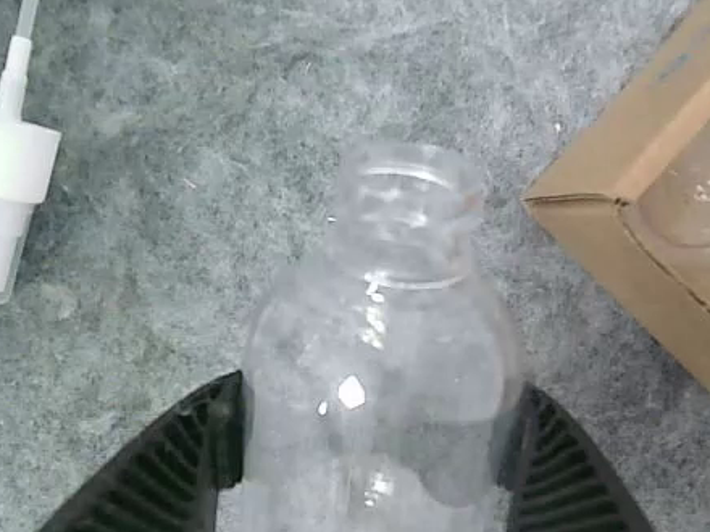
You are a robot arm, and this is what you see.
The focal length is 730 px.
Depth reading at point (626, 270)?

roughly 154 millimeters

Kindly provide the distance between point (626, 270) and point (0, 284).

roughly 135 millimeters

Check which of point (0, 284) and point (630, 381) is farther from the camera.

point (630, 381)

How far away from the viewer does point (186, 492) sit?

roughly 100 millimeters

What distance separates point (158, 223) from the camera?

roughly 172 millimeters

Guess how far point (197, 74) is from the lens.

roughly 171 millimeters

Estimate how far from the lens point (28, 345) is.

roughly 172 millimeters

